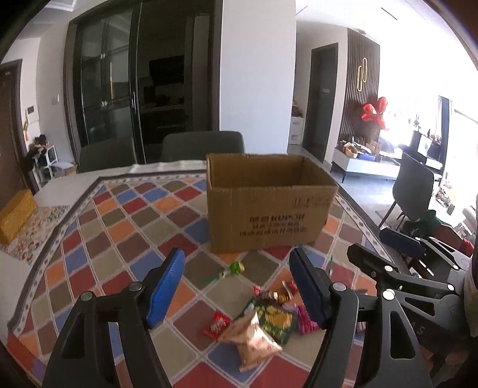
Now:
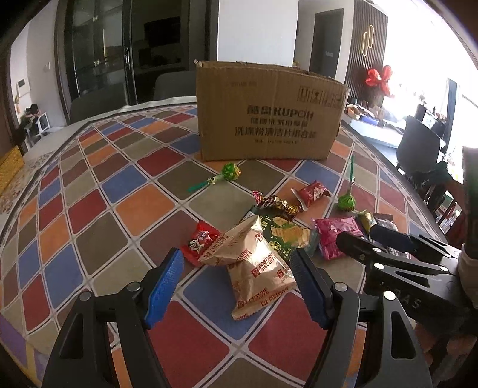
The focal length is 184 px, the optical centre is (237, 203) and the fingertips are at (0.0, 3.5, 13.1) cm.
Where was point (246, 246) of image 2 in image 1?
[248, 335]
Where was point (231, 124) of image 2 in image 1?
[237, 229]
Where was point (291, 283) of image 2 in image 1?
[276, 351]
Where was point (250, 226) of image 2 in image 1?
[250, 321]
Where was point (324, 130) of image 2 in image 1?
[314, 224]
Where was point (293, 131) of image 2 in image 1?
[287, 229]
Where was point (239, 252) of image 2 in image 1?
[244, 338]
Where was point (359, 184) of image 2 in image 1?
[342, 262]
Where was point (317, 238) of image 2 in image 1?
[297, 320]
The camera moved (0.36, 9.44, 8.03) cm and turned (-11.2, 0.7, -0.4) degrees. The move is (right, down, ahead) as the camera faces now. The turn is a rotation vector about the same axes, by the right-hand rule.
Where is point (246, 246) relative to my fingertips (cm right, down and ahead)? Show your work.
Match in image 1: (248, 335)
Lens distortion: too large to triangulate
Estimated depth ≈ 13.8 cm
Right of the camera = (x − centre x) × depth ÷ focal length = (246 − 237) × 13.8 ÷ 184 = 0.7 cm
Down from the camera = (y − centre y) × depth ÷ focal length = (246 − 203) × 13.8 ÷ 184 = 3.2 cm
From the fingertips = (right, down, depth) − fingertips = (0.7, 3.2, 13.8) − (0.0, 3.5, 13.1) = (0.7, -0.3, 0.7) cm
Would the fingertips close on that exact spot? maybe
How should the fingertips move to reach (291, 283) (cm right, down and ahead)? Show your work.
Match in image 1: (276, 351)
Lens distortion: too large to triangulate
Estimated depth ≈ 14.3 cm
Right of the camera ≈ 4.7 cm
Down from the camera ≈ 6.9 cm
From the fingertips = (right, down, depth) − fingertips = (4.7, 6.9, 14.3) − (0.0, 3.5, 13.1) = (4.7, 3.4, 1.2) cm
Would the fingertips close on that exact spot? no
